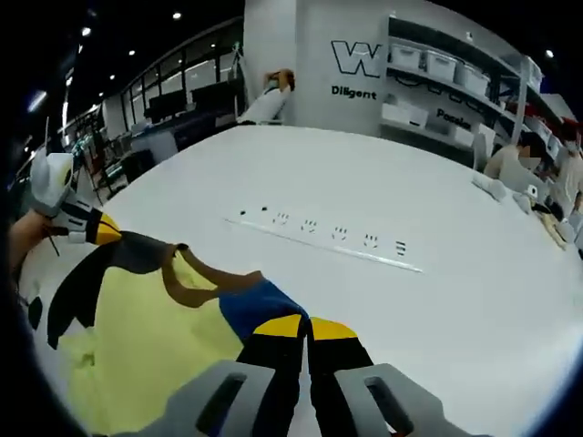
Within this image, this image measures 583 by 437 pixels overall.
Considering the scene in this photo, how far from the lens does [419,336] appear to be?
139mm

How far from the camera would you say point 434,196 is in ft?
1.102

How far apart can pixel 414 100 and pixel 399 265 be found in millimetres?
2325

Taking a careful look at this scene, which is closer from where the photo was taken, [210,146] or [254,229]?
[254,229]

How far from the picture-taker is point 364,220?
10.61 inches

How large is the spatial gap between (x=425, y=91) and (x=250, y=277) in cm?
249.5

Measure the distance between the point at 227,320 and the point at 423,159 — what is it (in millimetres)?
662

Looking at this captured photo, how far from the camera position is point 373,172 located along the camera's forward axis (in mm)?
398

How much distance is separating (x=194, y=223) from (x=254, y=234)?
0.105m

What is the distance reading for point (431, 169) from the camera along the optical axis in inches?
17.79

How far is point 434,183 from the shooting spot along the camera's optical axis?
0.384m

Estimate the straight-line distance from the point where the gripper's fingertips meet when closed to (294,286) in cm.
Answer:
6.5

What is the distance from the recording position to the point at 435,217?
0.281 metres

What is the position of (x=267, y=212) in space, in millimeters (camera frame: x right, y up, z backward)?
(-52, 23, -282)

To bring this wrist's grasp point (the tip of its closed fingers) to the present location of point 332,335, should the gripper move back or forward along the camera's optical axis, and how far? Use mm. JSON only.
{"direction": "back", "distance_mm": 47}

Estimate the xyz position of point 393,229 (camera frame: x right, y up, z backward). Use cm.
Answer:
(13.0, -0.3, -25.5)

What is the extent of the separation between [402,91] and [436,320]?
7.759ft

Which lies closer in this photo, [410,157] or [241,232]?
[241,232]

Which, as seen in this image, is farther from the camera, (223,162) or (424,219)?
(223,162)

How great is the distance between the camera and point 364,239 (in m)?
0.239

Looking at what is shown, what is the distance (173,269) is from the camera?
186 millimetres

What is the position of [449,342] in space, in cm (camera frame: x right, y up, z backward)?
(15.0, -11.7, -12.6)

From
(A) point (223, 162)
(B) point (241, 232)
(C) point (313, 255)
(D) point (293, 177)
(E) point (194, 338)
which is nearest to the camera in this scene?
(E) point (194, 338)

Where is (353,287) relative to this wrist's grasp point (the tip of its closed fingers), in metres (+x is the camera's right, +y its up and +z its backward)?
(0.042, -0.006, -0.060)

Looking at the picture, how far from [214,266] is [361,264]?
0.169m

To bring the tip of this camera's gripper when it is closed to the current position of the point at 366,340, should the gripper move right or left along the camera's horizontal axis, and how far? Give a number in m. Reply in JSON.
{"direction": "right", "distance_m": 0.046}

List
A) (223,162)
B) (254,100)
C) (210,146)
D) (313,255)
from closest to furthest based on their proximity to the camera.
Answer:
(313,255) < (223,162) < (210,146) < (254,100)
